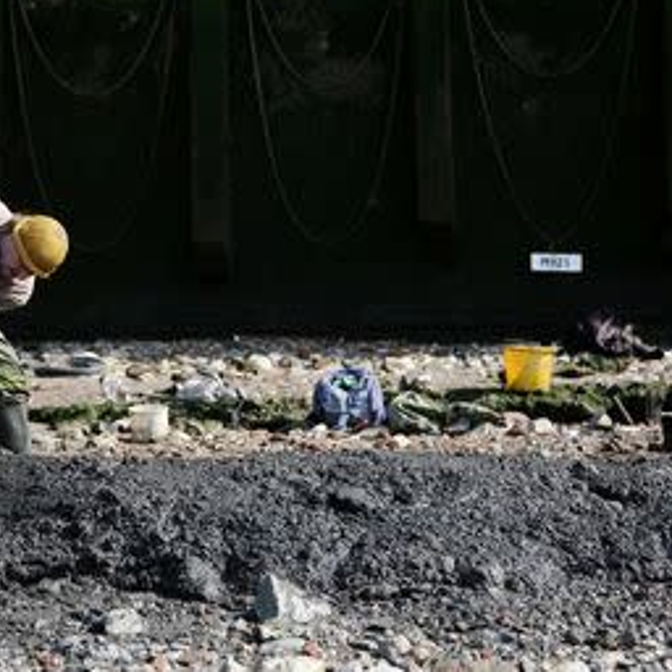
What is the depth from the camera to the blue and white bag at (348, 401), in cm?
682.8
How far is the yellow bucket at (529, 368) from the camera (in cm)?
762.5
